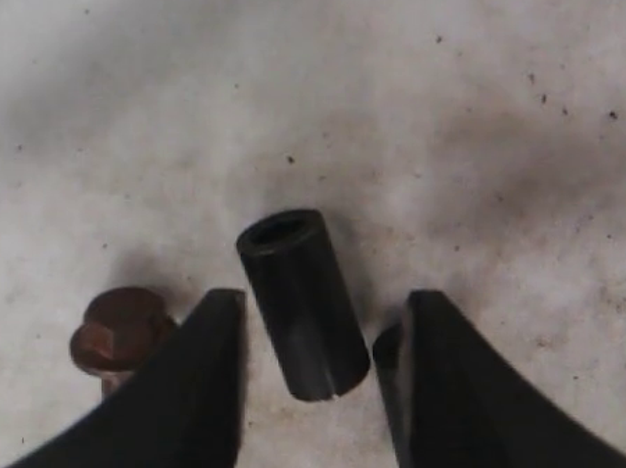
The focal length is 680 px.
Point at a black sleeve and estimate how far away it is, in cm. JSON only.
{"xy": [302, 303], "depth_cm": 12.9}
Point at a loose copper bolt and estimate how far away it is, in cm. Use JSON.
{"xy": [120, 333], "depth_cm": 12.8}
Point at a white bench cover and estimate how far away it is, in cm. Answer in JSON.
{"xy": [494, 46], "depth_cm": 13.5}
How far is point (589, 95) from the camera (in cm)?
13.9
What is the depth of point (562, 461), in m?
0.067
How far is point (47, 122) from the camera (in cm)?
13.2
